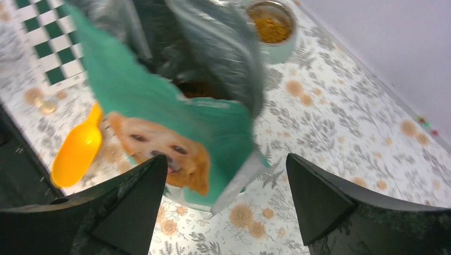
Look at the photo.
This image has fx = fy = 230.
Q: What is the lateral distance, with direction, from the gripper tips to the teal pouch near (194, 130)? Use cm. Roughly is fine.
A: left by 2 centimeters
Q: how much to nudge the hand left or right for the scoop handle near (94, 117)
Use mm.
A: left by 261 millimeters
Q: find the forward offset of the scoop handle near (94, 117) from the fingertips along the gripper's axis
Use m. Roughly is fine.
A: 0.23 meters
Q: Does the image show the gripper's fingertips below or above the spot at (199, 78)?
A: below
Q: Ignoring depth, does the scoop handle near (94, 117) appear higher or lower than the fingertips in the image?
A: higher
